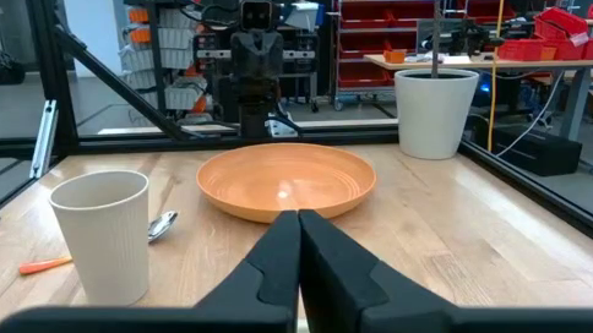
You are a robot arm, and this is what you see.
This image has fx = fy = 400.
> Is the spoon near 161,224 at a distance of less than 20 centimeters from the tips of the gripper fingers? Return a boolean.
false
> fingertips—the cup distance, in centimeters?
23.9 centimeters
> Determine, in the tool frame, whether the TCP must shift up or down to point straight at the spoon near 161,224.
down
